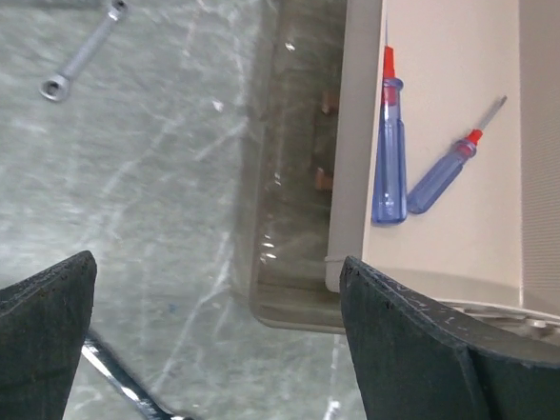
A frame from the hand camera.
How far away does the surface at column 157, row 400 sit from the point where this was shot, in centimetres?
I'd estimate 38.1 cm.
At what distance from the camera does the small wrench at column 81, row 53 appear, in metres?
It's roughly 0.402 m from the lens.
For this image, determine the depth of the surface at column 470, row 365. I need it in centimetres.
Roughly 7.0 cm.
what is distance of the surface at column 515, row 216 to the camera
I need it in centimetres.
33.1 cm from the camera.
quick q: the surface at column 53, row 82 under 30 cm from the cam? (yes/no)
No
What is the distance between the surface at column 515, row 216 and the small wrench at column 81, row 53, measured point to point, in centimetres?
Somewhere around 42.2 cm.
